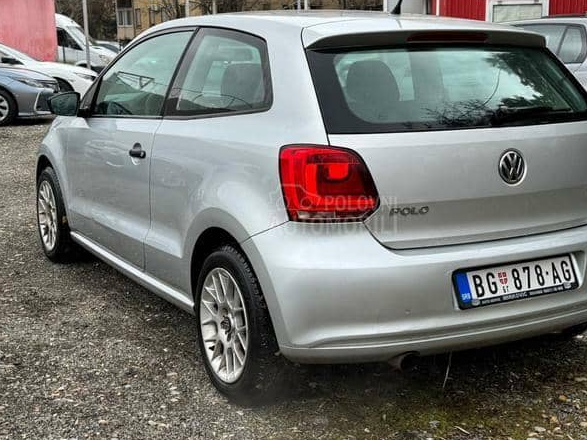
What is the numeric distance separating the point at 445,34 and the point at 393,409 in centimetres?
162

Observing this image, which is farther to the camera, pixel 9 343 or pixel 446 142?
pixel 9 343

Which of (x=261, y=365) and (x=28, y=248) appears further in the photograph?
(x=28, y=248)

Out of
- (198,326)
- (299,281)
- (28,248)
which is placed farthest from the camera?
(28,248)

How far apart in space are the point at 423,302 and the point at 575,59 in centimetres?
712

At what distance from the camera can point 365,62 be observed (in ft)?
11.3

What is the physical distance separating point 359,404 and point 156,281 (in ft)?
4.14

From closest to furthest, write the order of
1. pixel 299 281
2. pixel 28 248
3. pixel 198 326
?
pixel 299 281 < pixel 198 326 < pixel 28 248

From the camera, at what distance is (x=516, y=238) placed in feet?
11.4

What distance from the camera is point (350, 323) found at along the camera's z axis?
3218 mm

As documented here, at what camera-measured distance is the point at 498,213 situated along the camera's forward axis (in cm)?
340

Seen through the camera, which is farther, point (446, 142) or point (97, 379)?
point (97, 379)

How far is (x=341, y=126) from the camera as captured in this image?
10.7ft

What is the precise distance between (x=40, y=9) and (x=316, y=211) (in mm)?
27483

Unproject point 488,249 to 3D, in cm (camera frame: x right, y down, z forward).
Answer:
(77, 12, 337)

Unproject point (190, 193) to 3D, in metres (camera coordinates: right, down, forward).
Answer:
(-0.46, -0.12, 3.89)

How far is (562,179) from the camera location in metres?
3.56

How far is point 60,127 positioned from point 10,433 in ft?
8.55

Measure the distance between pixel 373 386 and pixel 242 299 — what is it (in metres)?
0.84

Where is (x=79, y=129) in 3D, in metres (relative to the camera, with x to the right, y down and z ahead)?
(-1.30, -0.55, 5.32)

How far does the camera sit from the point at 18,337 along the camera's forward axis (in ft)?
15.6

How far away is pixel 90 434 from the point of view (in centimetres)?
359

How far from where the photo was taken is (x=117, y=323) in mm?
4952
